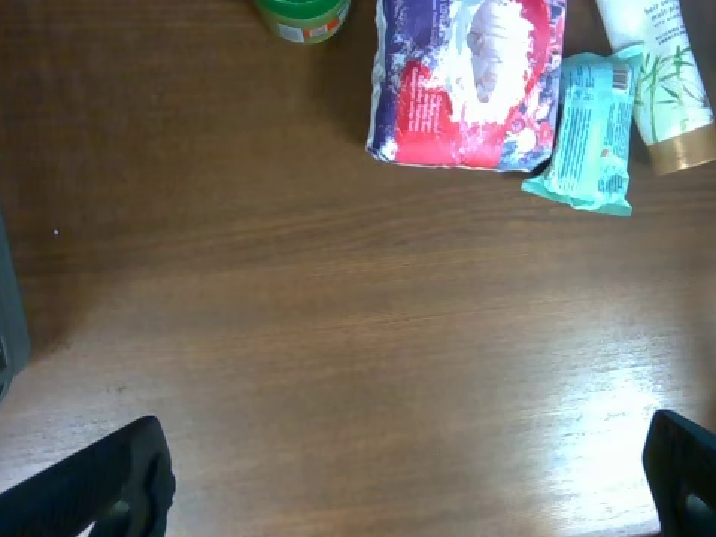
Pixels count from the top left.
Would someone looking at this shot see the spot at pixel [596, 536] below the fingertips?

Yes

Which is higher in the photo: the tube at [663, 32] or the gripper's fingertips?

The tube at [663, 32]

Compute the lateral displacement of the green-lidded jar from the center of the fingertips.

6.5 centimetres left

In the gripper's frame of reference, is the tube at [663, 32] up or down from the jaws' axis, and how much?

7.4 centimetres up

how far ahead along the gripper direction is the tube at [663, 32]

Approximately 31.7 centimetres

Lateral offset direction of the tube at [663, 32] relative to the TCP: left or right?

Right

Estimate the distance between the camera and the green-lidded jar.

Approximately 29.5 centimetres

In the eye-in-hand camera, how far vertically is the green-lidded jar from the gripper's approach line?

7.9 centimetres up

